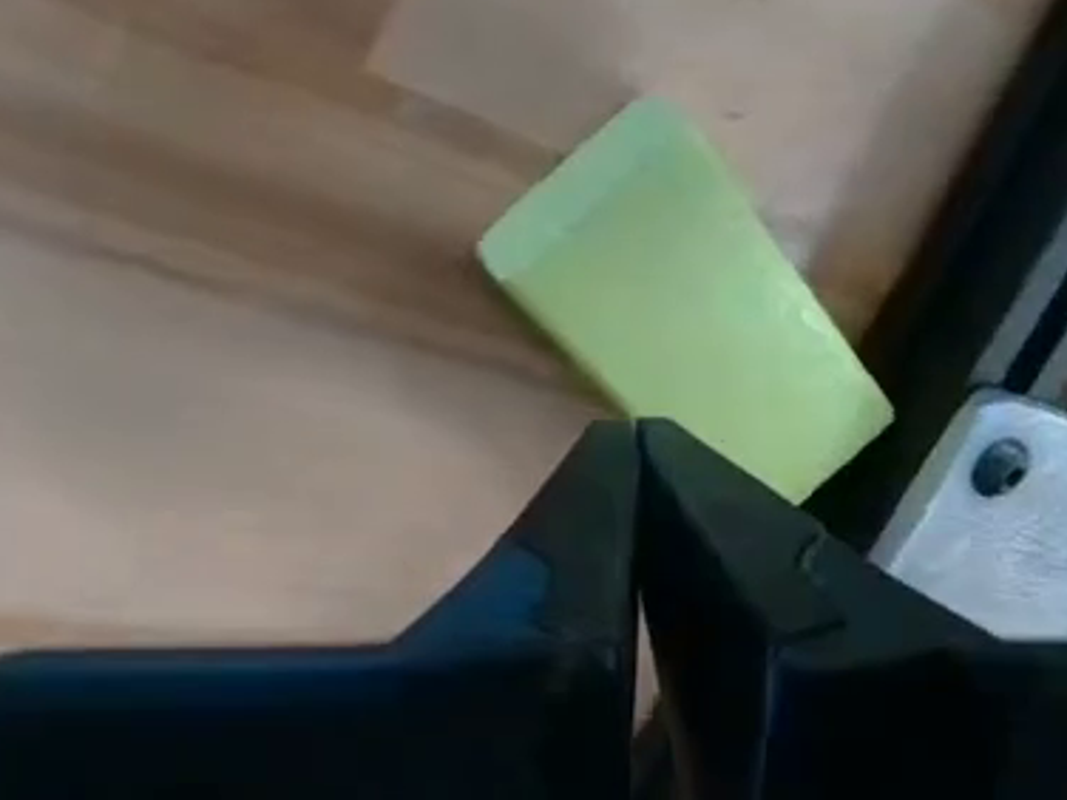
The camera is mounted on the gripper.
Query: How wide does the green block measure (centimeters)? Digits only.
Result: 3.1
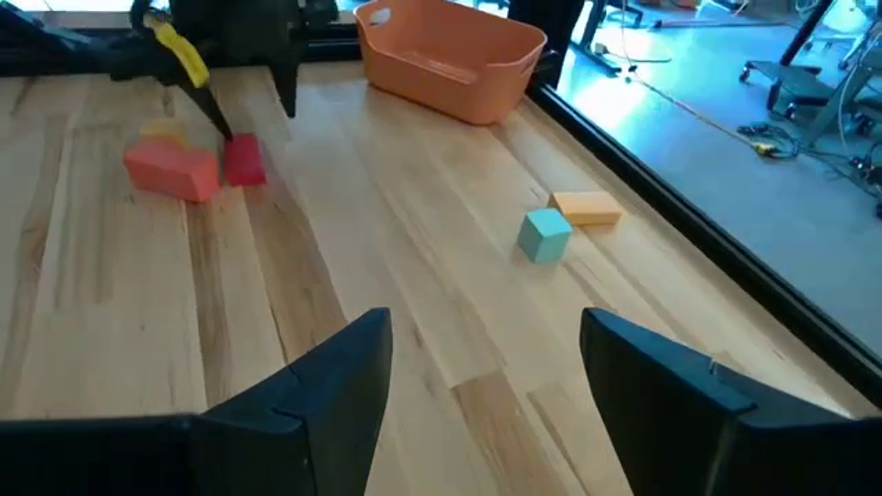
Query: How wide does the red block near column 243, row 160 measure (centimeters)? Digits only.
Result: 3.0
